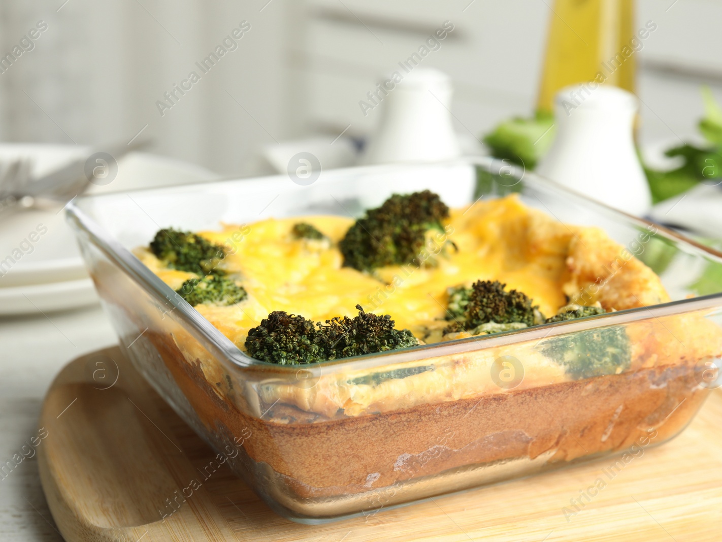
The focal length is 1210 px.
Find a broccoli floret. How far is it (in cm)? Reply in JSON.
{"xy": [323, 337], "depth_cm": 40.7}
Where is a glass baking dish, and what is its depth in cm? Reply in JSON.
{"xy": [467, 373], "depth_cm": 39.6}
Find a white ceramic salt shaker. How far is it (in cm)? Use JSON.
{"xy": [598, 147], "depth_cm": 68.7}
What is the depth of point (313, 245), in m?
0.528
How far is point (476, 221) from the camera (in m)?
0.555
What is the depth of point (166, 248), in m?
0.494
